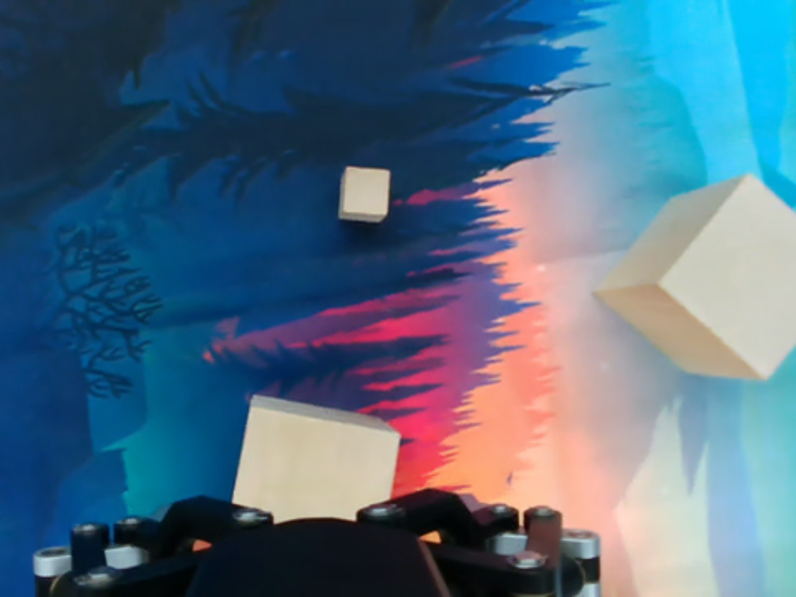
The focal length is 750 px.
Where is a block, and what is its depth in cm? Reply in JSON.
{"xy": [723, 282], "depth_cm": 29.4}
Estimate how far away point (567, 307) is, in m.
0.351
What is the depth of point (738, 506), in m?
0.356
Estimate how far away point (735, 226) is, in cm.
29.5
